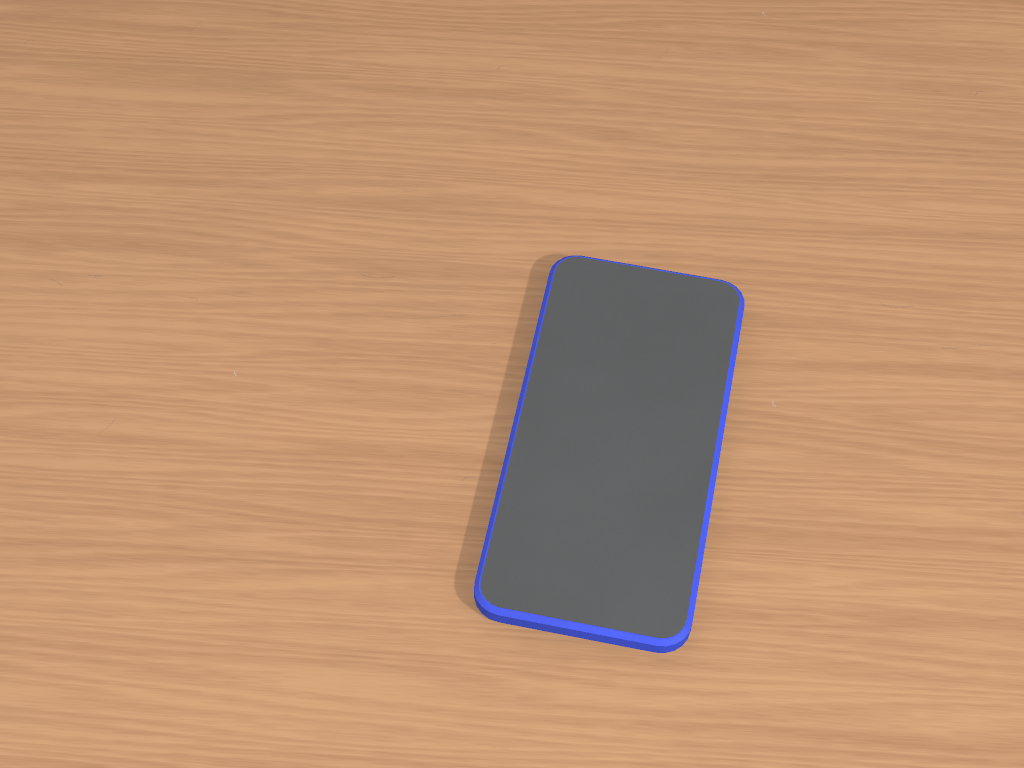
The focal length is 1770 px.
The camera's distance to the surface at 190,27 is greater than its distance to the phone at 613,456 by 11 centimeters.
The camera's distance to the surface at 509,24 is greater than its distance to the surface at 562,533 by 13 centimeters.
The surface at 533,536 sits 56 centimeters from the camera.
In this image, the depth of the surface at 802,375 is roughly 61 centimeters.
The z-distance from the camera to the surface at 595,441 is 58 centimeters.
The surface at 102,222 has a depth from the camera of 64 centimeters.
